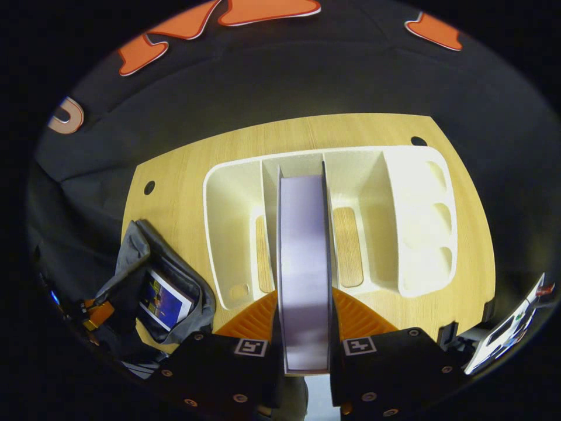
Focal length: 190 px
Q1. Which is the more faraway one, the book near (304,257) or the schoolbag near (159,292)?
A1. The schoolbag

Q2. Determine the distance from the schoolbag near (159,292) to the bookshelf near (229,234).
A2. 29.7 cm

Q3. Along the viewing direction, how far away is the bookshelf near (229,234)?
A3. 30.5 cm

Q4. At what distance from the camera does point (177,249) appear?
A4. 43.3 cm

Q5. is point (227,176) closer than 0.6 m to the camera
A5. Yes

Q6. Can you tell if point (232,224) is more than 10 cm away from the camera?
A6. Yes

